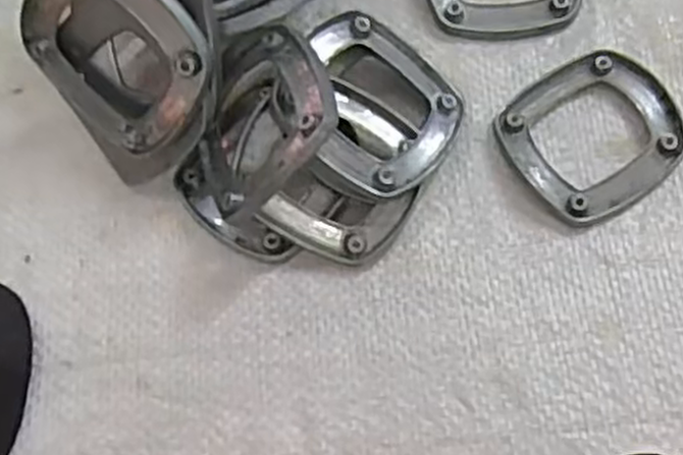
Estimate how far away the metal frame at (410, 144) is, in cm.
26.9
